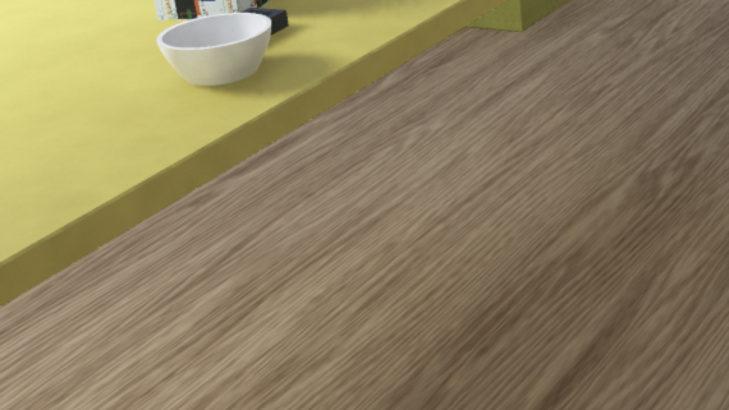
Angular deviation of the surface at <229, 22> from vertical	16°
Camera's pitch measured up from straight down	65°
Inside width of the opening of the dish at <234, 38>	96 millimetres
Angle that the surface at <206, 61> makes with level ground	68°
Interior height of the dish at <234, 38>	37 millimetres
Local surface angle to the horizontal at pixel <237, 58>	67°
